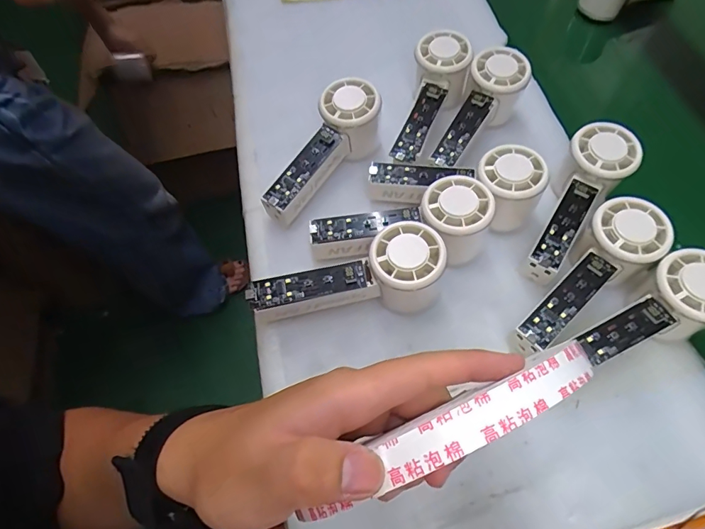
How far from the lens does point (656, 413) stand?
0.337 metres

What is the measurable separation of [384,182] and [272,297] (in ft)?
0.486

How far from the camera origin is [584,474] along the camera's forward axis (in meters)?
0.318

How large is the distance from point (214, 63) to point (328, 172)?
0.760 meters

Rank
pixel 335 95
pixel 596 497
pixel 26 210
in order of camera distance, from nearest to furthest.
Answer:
pixel 596 497, pixel 335 95, pixel 26 210

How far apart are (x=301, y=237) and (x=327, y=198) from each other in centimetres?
6.3

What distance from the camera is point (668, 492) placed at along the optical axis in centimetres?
31.1

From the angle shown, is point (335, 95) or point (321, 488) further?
point (335, 95)

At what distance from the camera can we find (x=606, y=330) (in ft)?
1.075

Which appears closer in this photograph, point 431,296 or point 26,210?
point 431,296

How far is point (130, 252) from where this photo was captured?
2.714 feet

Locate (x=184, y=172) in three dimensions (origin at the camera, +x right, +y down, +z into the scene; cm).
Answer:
(-42.3, -23.1, 111.6)

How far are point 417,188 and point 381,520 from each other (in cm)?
26.7

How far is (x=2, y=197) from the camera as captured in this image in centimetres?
56.1

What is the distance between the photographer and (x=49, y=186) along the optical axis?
1.876ft

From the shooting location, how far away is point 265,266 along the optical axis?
405mm

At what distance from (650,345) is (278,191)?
333mm

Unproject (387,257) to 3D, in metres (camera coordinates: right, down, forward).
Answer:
(0.027, -0.006, 0.338)

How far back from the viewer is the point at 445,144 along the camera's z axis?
1.382 feet

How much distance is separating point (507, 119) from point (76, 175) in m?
0.551

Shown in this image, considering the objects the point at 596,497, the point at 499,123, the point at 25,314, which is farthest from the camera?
the point at 25,314

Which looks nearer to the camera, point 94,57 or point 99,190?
point 99,190

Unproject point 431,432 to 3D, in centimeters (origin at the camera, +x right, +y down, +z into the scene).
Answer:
(2.8, 6.0, 15.7)
